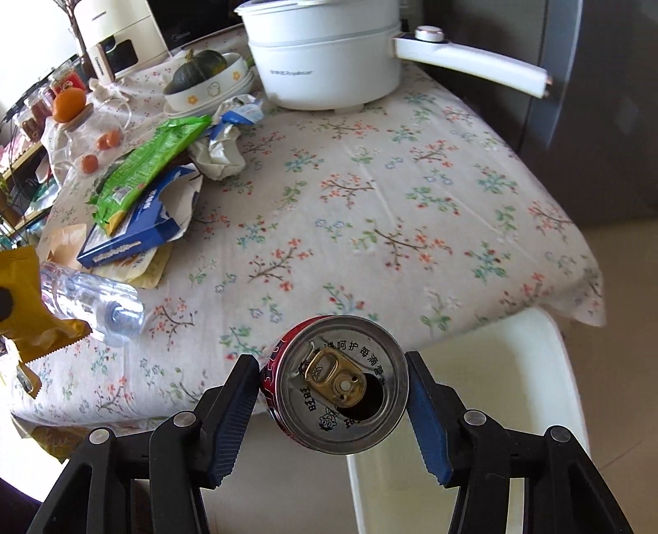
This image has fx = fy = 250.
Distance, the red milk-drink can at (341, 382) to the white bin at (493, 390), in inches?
11.2 in

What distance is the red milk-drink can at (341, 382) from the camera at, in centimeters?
9.1 cm

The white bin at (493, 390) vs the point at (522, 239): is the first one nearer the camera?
no

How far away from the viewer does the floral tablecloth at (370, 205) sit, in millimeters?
281 mm

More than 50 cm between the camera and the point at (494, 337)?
no

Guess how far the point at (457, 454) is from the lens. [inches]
2.5 in

